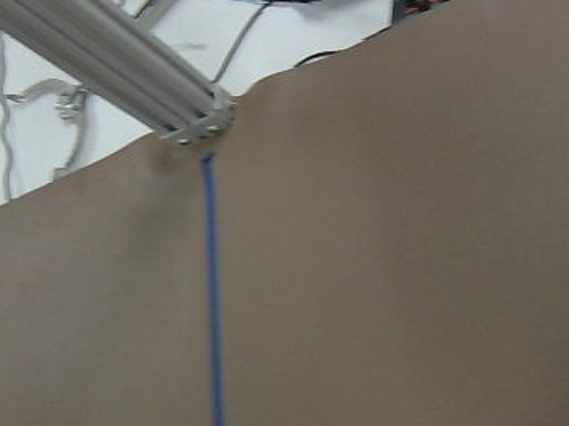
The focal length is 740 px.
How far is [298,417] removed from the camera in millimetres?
529

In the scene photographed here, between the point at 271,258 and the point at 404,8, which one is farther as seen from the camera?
the point at 404,8

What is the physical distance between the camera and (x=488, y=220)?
50.5 cm

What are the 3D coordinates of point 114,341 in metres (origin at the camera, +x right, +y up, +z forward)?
(-0.146, -0.112, 0.647)

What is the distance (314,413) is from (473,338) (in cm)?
12.7

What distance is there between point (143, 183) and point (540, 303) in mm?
386

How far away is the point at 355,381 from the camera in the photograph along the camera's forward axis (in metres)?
0.52

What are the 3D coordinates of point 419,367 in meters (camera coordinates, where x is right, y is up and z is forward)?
(0.092, -0.105, 0.495)

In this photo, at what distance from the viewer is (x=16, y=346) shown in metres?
0.71

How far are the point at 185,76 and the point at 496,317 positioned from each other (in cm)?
32.5

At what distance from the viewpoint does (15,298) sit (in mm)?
735

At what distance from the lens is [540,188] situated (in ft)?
1.62

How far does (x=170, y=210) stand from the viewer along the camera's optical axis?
667mm

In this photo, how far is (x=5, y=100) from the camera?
1.06 meters

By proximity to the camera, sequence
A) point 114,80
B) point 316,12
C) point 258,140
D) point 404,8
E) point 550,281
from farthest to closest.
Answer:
point 316,12 → point 404,8 → point 258,140 → point 114,80 → point 550,281

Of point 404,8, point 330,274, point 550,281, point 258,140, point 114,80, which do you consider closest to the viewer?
point 550,281

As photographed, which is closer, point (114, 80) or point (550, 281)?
point (550, 281)

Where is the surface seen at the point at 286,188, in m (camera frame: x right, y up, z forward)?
(0.002, 0.020, 0.608)

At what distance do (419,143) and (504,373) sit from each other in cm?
18.7

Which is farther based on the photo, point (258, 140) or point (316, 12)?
point (316, 12)

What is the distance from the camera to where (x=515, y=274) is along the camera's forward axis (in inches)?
18.96

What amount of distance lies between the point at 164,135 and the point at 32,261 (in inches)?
7.64

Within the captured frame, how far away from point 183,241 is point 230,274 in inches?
2.49
